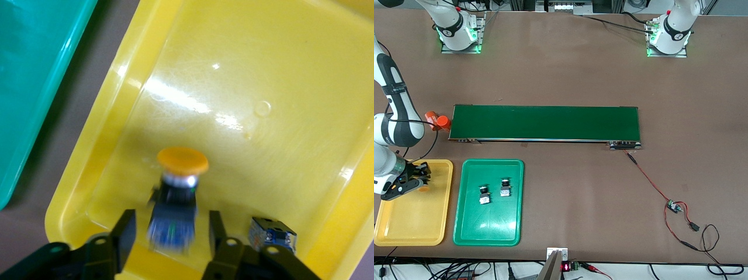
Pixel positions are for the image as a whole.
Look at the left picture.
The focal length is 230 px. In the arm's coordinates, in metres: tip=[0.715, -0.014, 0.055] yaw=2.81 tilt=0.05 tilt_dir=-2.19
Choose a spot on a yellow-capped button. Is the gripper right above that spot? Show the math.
Yellow-capped button: pixel (175, 201)
Going straight down, the gripper lands at: (174, 219)
Offset right in the image ≈ 0.002 m
Offset up in the image ≈ 0.013 m
Image right, in the arm's axes = (cos(yaw), sin(yaw)) = (cos(2.81), sin(2.81)) = (-0.946, 0.326)
Image up, in the arm's axes = (-sin(yaw), cos(yaw)) = (-0.326, -0.946)
Move = offset right × image right + offset up × image up = 0.002 × (-0.946, 0.326) + 0.013 × (-0.326, -0.946) = (-0.006, -0.012) m
New position = tip + move = (0.715, -0.014) + (-0.006, -0.012) = (0.709, -0.026) m
Distance to move = √((-0.006)² + (-0.012)²) = 0.013 m
Lined up (within 0.02 m)? 0.013 < 0.02, so yes
